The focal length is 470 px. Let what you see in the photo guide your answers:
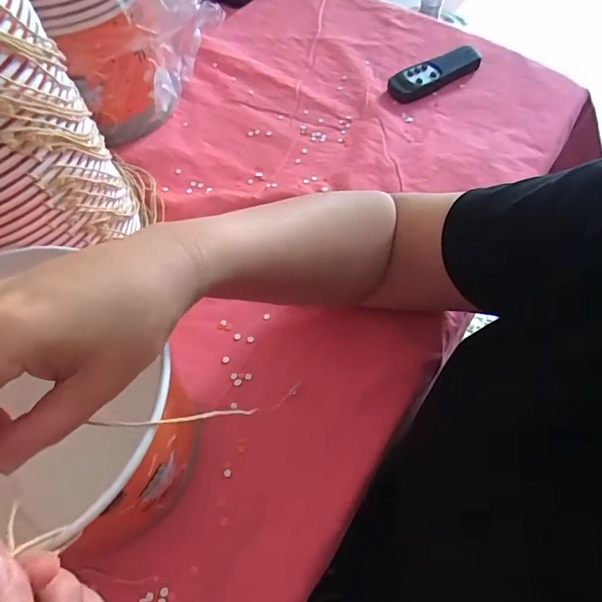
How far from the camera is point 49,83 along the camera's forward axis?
290 millimetres

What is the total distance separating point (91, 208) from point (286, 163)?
8.21 inches

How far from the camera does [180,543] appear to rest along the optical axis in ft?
1.027

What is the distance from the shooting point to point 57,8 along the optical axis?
37.3 cm

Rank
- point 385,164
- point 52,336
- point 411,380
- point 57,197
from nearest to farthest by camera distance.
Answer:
point 52,336
point 57,197
point 411,380
point 385,164

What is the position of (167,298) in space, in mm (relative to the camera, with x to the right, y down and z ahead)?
(-58, -1, 204)

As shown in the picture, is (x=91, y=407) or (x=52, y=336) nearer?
(x=52, y=336)

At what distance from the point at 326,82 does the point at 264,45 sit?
0.340 ft

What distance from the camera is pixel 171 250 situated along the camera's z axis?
0.704 feet

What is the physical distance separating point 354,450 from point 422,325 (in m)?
0.112

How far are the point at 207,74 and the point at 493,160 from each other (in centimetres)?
33.8

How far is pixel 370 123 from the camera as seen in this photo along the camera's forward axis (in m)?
0.507

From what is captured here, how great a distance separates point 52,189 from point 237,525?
258 mm

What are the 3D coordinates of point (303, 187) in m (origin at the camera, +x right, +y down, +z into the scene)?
(0.003, -0.111, 0.462)

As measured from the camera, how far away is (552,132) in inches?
19.84

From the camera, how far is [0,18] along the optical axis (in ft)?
0.813

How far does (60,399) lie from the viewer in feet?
0.626

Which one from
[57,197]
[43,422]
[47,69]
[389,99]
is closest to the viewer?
[43,422]

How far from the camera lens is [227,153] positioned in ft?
1.621

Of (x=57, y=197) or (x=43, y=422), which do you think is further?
(x=57, y=197)

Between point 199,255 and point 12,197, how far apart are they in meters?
0.169

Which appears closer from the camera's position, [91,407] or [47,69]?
[91,407]

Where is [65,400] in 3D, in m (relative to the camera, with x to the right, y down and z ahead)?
(-0.095, 0.040, 0.191)
